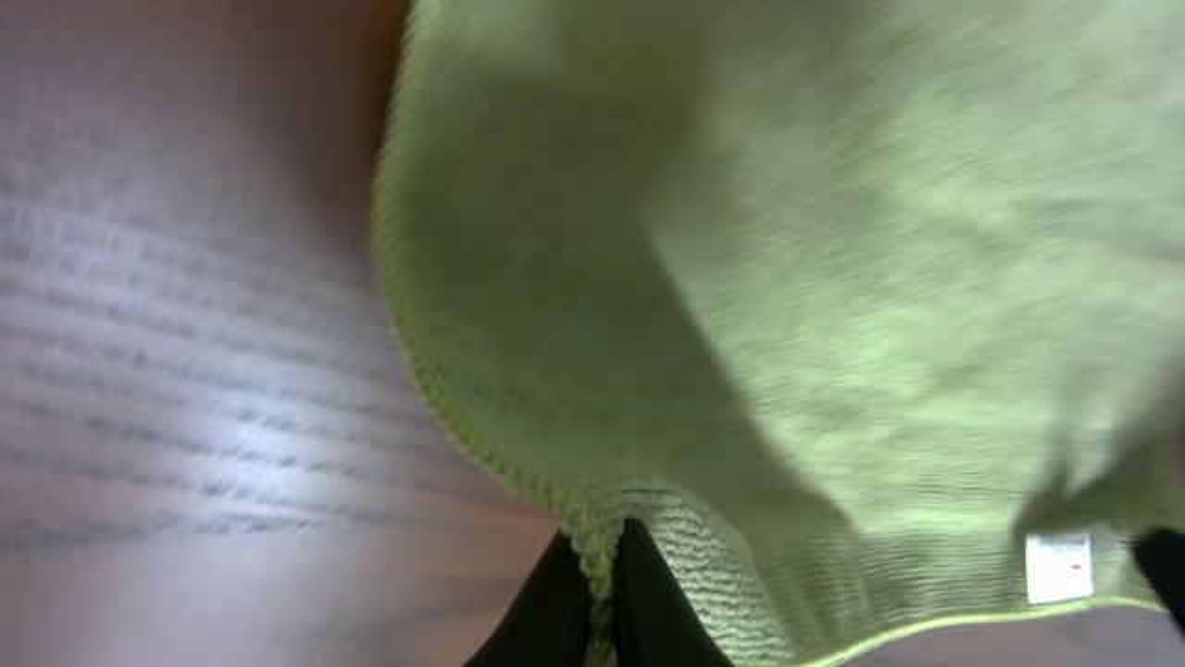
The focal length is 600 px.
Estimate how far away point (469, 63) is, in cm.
10.3
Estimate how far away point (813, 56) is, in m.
0.119
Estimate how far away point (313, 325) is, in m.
0.118
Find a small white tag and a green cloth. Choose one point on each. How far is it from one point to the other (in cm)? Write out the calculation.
Small white tag: at (1060, 575), depth ≈ 21.7 cm
Green cloth: at (780, 228), depth ≈ 14.5 cm
Offset across the image ≈ 16.8 cm
Depth offset = 21.7 − 14.5 = 7.2 cm
Total distance = √(offset across the image² + depth offset²) = √(16.8² + 7.2²) = 18.3 cm
